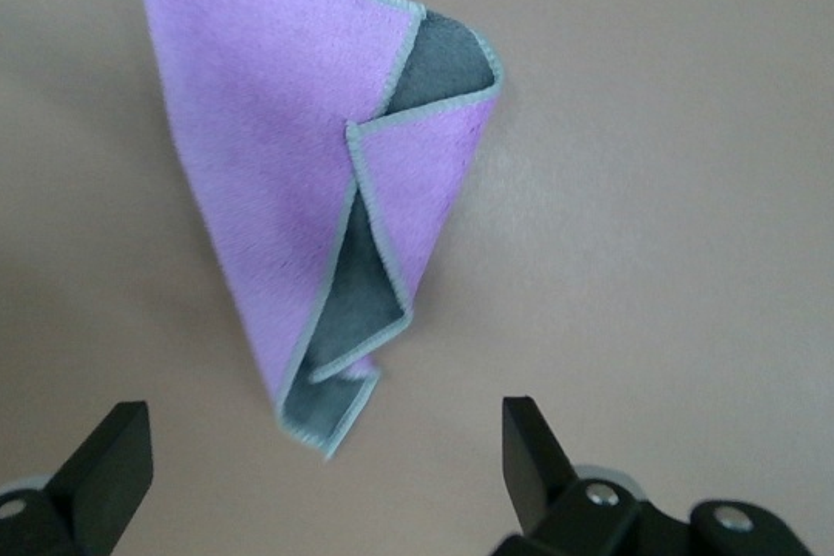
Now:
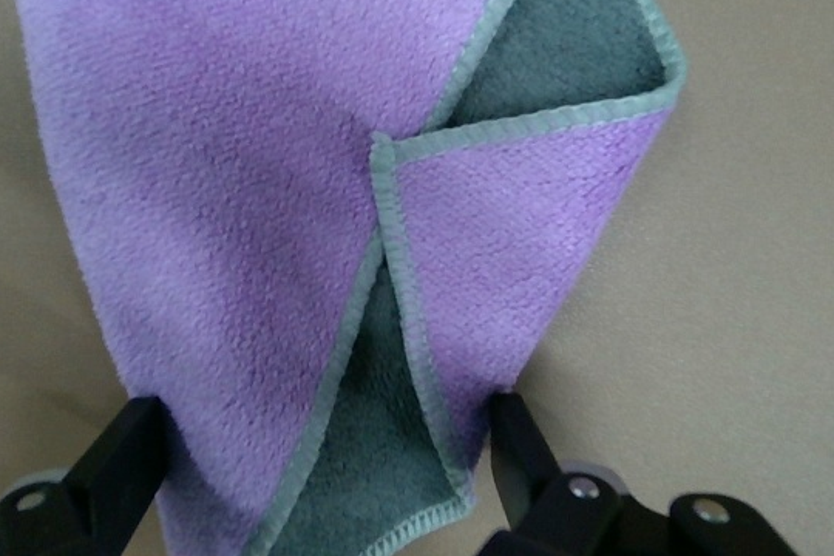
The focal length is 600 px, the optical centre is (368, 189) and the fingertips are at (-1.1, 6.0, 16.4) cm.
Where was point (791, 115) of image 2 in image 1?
[571, 91]
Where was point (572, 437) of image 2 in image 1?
[467, 284]
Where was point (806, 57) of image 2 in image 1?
[576, 60]
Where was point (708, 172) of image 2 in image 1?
[527, 126]
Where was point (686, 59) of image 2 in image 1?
[504, 70]
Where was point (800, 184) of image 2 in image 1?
[579, 128]
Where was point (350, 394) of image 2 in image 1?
[345, 261]
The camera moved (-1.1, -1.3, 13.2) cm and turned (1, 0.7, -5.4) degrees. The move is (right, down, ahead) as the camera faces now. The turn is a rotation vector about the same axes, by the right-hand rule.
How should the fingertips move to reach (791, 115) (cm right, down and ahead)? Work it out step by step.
In image 1: (571, 91)
Lens distortion: small
Without the rotation = (571, 91) rotated by (-1, -0.7, 5.4) degrees = (570, 121)
Shift in x = 570 - 791 = -221 px
Pixels from centre = 570 - 368 = 202 px
Depth = (focal length * move right - pixels from centre * move ahead) / shift = (600 * (-1.1) - 202 * 13.2) / (-221) = (-660 - 2666.4) / (-221) = -3326.4 / (-221) = 15.1 cm
Right of the camera ≈ 10.8 cm
Down from the camera ≈ -1.9 cm
From the fingertips = (right, down, depth) - fingertips = (10.8, -1.9, 15.1) - (-1.1, 6.0, 16.4) = (11.9, -7.9, -1.3) cm
Between the fingers? no
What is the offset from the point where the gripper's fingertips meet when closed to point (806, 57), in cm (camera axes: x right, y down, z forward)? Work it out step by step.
In image 1: (576, 60)
Lens distortion: small
Without the rotation = (576, 60) rotated by (-1, -0.7, 5.4) degrees = (578, 91)
Shift in x = 578 - 806 = -228 px
Pixels from centre = 578 - 368 = 210 px
Depth = (focal length * move right - pixels from centre * move ahead) / shift = (600 * (-1.1) - 210 * 13.2) / (-228) = (-660 - 2772) / (-228) = -3432 / (-228) = 15.1 cm
Right of the camera ≈ 11.2 cm
Down from the camera ≈ -3.3 cm
From the fingertips = (right, down, depth) - fingertips = (11.2, -3.3, 15.1) - (-1.1, 6.0, 16.4) = (12.3, -9.3, -1.3) cm
Between the fingers? no
